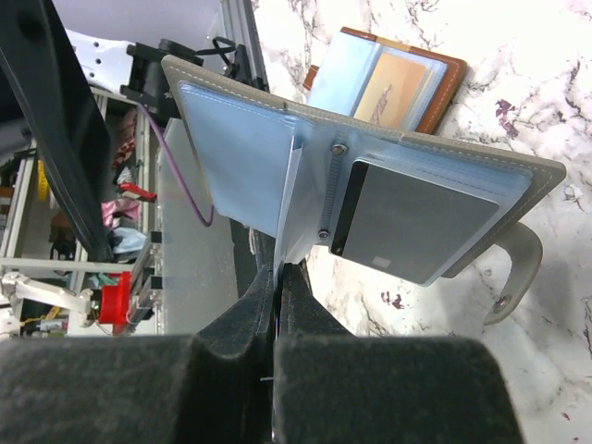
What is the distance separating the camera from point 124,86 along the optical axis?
0.417m

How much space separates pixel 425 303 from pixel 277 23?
1.319 feet

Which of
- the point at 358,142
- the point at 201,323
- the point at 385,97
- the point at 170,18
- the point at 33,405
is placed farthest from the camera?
the point at 170,18

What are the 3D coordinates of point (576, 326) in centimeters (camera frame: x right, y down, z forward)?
(12.5, 4.6, 16.1)

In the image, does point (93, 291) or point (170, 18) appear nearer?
point (170, 18)

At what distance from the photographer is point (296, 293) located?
0.108 meters

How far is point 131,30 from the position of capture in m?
0.689

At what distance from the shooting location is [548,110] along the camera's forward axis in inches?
7.09

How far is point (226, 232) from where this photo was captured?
52.6 centimetres

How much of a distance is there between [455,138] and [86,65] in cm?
40.9

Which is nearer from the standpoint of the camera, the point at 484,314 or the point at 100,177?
the point at 100,177

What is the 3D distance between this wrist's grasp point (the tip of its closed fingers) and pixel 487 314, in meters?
0.121

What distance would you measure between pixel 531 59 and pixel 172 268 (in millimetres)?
715

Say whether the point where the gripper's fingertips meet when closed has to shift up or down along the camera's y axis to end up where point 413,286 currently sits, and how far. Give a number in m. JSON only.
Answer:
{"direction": "down", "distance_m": 0.021}

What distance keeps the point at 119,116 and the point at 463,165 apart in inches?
133.10

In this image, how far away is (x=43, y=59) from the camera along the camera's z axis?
0.129 meters

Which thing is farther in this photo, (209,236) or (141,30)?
(141,30)

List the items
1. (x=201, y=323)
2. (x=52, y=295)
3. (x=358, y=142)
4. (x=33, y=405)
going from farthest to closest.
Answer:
1. (x=52, y=295)
2. (x=201, y=323)
3. (x=358, y=142)
4. (x=33, y=405)

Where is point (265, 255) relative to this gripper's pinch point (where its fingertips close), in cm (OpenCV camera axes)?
(-3.2, 1.6, 26.8)

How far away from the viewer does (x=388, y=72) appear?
0.864 ft

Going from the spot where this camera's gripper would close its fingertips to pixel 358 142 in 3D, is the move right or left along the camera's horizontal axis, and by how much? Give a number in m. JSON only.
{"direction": "right", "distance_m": 0.027}

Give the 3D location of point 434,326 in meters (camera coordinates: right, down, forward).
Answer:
(0.083, 0.063, 0.223)

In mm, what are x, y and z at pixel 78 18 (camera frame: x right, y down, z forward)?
(-401, -376, 651)

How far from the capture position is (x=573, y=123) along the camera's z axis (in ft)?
0.559

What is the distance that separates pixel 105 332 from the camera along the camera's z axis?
1.076 meters

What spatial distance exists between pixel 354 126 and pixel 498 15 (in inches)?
5.98

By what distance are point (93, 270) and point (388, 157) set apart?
7.074ft
